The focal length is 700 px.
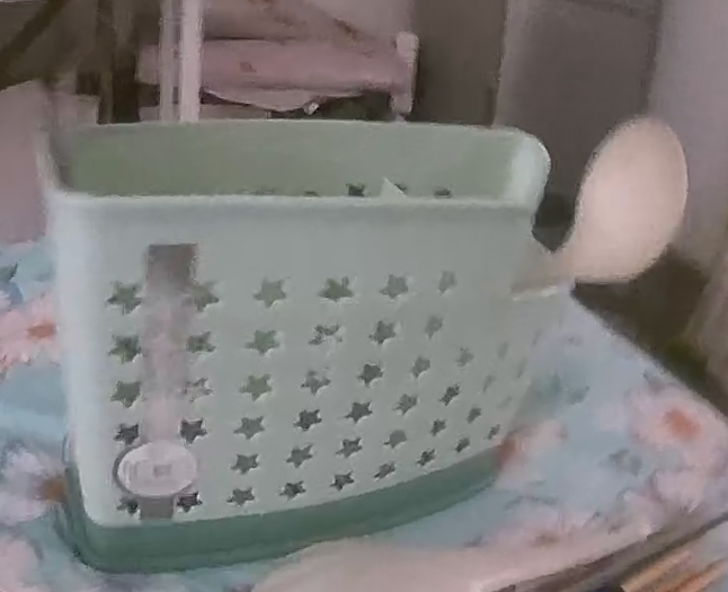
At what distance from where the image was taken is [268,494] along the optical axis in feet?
0.745

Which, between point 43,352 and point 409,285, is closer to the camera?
point 409,285

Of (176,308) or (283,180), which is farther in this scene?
(283,180)

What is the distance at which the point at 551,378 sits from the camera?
0.356 m

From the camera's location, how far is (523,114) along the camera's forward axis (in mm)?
1993

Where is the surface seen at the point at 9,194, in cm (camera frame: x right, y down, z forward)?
(-78.4, -25.2, 140.6)

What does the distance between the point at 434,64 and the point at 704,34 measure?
90.6 cm

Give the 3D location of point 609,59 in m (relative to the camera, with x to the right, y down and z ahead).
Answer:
(0.780, -0.765, 2.018)

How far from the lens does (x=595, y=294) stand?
5.715ft

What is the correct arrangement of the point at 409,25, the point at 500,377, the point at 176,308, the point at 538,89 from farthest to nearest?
the point at 409,25, the point at 538,89, the point at 500,377, the point at 176,308

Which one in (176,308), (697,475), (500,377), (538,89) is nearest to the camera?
(176,308)

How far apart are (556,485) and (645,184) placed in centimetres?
14.1

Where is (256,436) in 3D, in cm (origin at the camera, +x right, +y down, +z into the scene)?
(-3.4, 4.4, 21.2)

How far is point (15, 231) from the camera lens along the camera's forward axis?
4.703 feet

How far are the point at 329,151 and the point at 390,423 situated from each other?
0.095 meters

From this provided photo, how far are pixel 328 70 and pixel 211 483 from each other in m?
1.942

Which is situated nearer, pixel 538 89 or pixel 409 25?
pixel 538 89

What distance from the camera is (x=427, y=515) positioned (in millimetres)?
266

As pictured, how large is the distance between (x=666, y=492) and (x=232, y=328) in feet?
0.725

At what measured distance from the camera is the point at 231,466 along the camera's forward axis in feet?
0.704

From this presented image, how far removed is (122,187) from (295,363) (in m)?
0.074

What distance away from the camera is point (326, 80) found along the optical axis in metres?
1.987

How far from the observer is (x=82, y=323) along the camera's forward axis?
0.566ft
